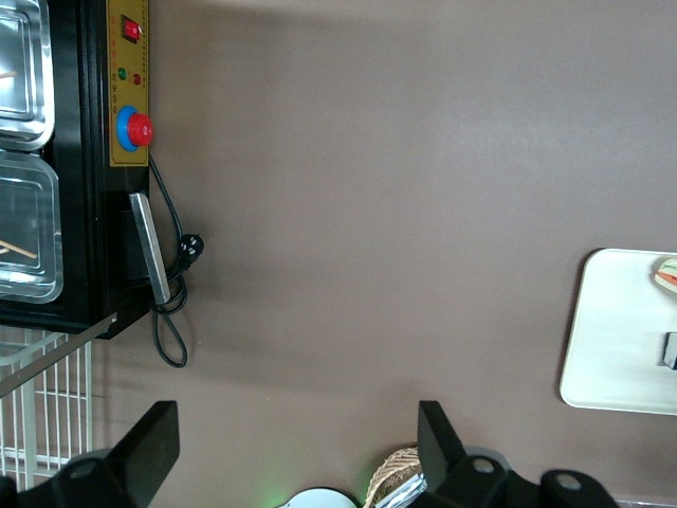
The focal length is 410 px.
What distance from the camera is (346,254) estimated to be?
598 mm

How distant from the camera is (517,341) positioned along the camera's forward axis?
24.15 inches

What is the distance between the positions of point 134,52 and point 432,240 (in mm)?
457

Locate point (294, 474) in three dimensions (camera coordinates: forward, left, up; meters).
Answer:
(0.686, 0.079, -0.361)

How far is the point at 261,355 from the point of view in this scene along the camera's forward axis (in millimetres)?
644

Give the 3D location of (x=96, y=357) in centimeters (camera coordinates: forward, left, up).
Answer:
(66.8, 40.1, -16.0)

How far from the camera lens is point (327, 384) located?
2.126ft

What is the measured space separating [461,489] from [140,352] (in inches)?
26.74

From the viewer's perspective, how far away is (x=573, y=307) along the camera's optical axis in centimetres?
59.6

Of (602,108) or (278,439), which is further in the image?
(278,439)

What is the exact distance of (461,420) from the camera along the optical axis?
664mm

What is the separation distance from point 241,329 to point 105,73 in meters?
0.38

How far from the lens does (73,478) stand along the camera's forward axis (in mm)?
89

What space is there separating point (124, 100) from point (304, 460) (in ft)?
1.95

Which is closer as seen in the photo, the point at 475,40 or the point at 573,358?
the point at 475,40

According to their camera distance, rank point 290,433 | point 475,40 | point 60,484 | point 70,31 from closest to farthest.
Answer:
point 60,484, point 70,31, point 475,40, point 290,433

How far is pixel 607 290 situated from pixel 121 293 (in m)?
0.67

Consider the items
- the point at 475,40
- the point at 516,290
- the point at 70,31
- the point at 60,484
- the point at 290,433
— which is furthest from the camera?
the point at 290,433

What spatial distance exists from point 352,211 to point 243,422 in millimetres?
391

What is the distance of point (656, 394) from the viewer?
2.027 ft

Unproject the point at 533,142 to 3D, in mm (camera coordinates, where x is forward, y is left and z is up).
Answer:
(551, -259, 158)

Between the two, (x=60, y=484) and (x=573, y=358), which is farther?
(x=573, y=358)

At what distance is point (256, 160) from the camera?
0.57 meters
